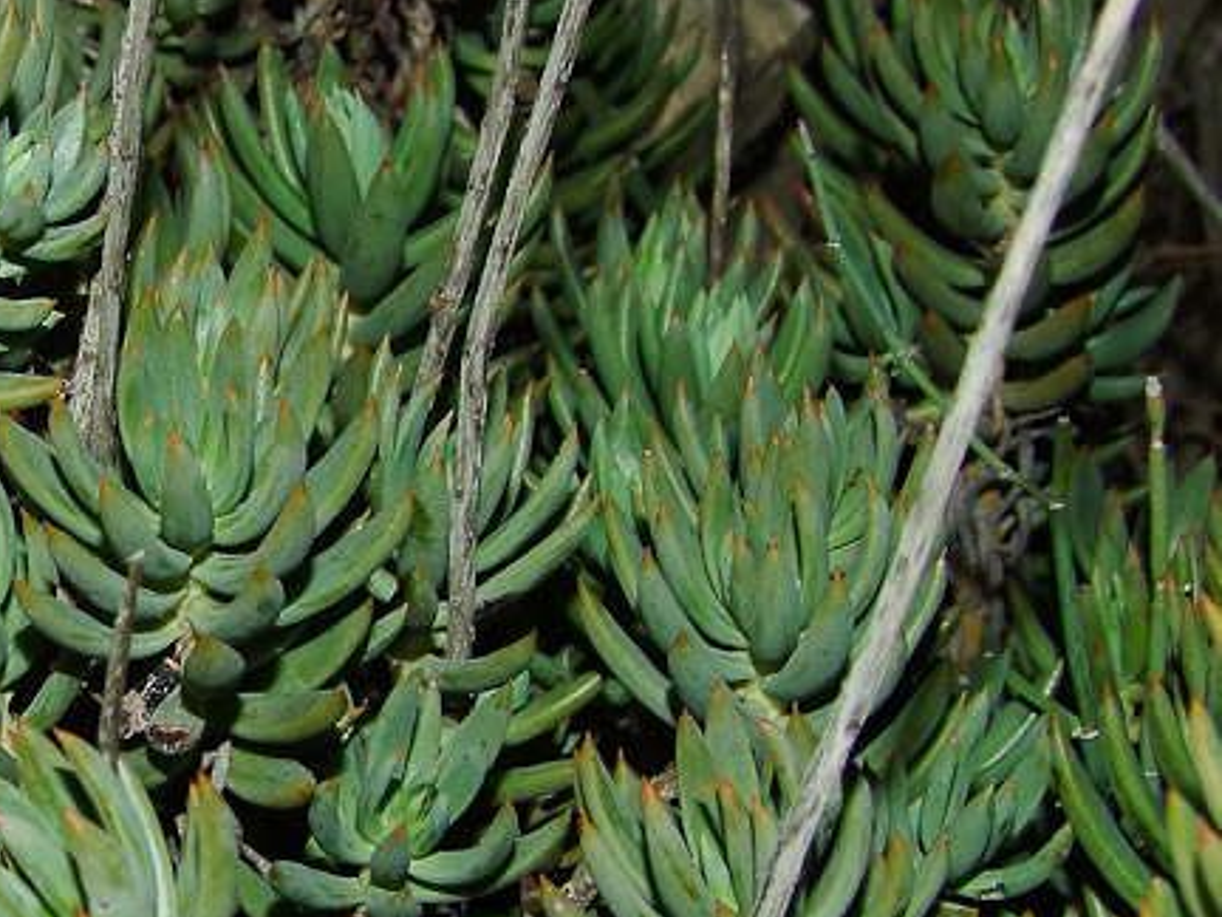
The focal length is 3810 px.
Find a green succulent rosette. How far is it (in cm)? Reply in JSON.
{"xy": [219, 516], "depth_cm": 27.1}
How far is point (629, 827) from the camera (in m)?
0.271
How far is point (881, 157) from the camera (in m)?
0.344
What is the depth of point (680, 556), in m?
0.282
